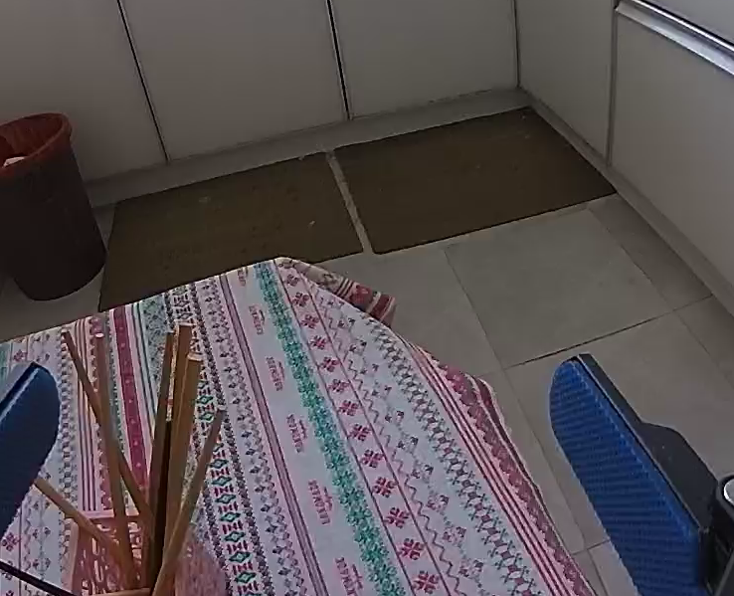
Input: The spot at (x=237, y=162) or the spot at (x=52, y=42), which one's closer?
Output: the spot at (x=52, y=42)
Input: For the spot at (x=458, y=537) and the spot at (x=394, y=40), whose distance to the camera is larger?
Output: the spot at (x=394, y=40)
Input: Between the spot at (x=507, y=30) and the spot at (x=150, y=361), which is at greater depth?
Output: the spot at (x=507, y=30)
Input: Could you estimate how far the spot at (x=99, y=245) is from the camera?
Output: 108.8 cm
Input: If you measured straight from the spot at (x=237, y=162) to the spot at (x=394, y=40) with a ruler, what would you get?
Output: 41.8 cm
